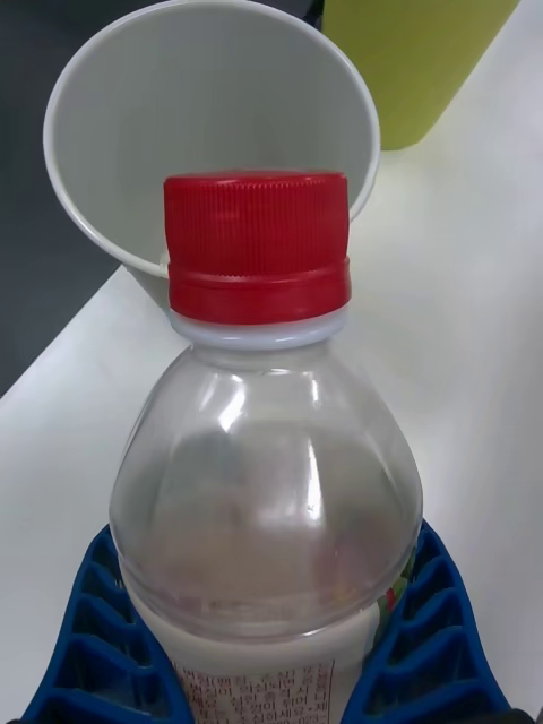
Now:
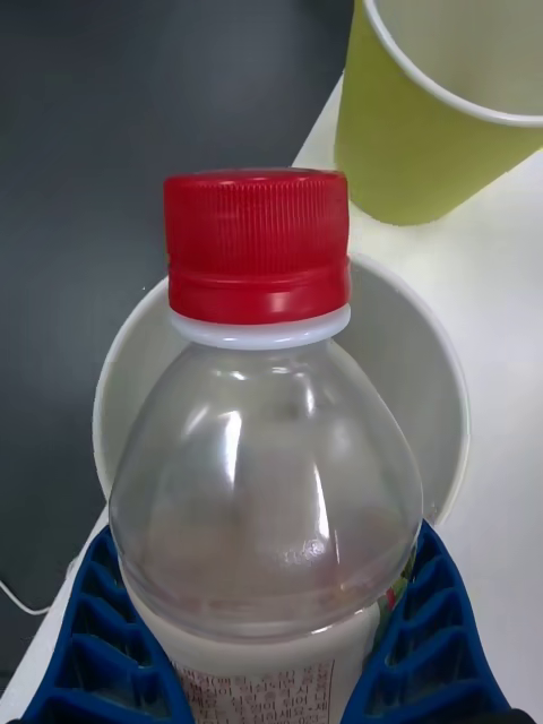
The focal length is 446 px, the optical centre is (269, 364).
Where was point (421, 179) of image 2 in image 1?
[378, 67]
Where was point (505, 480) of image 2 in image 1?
[443, 380]
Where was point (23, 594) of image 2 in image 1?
out of view
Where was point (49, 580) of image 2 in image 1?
out of view
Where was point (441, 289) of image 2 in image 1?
[398, 205]
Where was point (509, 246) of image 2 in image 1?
[464, 180]
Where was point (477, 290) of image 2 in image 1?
[432, 211]
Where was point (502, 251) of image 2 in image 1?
[457, 184]
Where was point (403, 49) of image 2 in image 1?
out of view
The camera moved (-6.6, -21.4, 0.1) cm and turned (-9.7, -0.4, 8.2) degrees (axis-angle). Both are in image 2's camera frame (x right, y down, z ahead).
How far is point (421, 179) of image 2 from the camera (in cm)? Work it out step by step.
Match in image 1: (378, 67)
Lens distortion: small
With the camera's turn undone = (378, 67) rotated by (9.7, 0.4, -8.2) degrees = (342, -73)
Parallax in y = -73 − 179 = -252 px
Pixels from centre = -73 − 364 = -437 px
Depth = (focal length × move down − pixels from centre × move ahead) ÷ parallax = (446 × (-21.4) − (-437) × 0.1) ÷ (-252) = (-9544.4 − (-43.7)) ÷ (-252) = -9500.7 ÷ (-252) = 37.7 cm
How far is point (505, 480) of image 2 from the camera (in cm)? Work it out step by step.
Match in image 1: (443, 380)
Lens distortion: small
With the camera's turn undone = (443, 380) rotated by (9.7, 0.4, -8.2) degrees = (444, 279)
Parallax in y = 279 − 480 = -201 px
Pixels from centre = 279 − 364 = -85 px
Depth = (focal length × move down − pixels from centre × move ahead) ÷ parallax = (446 × (-21.4) − (-85) × 0.1) ÷ (-201) = (-9544.4 − (-8.5)) ÷ (-201) = -9535.9 ÷ (-201) = 47.4 cm
